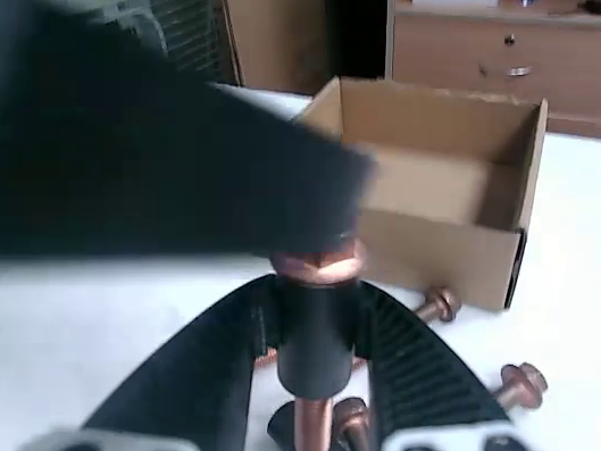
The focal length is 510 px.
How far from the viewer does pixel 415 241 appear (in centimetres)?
24.5

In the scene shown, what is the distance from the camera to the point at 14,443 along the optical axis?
21.9cm

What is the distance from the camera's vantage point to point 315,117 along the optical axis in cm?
35.4

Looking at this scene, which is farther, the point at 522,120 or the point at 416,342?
the point at 522,120

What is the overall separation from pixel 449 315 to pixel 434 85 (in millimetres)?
1122

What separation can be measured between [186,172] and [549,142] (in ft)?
1.274

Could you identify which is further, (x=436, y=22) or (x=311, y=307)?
(x=436, y=22)

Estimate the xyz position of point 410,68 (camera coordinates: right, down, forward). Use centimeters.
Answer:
(27.5, -39.1, 125.8)

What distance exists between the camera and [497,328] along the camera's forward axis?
9.70 inches

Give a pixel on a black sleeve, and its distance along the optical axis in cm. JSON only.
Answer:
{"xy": [316, 336], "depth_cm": 12.0}

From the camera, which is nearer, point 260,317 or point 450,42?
point 260,317

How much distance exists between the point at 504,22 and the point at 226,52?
62.3cm

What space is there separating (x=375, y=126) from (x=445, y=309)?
0.626 feet

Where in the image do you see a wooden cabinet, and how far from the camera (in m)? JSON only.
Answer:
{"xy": [516, 56], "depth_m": 1.146}

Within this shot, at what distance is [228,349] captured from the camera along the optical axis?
0.343 ft

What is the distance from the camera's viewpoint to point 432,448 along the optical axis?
7.6 cm

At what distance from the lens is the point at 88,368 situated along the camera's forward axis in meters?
0.246

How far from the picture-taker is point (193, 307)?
0.272 m

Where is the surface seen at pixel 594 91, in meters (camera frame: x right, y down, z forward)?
(0.667, -0.304, 1.121)
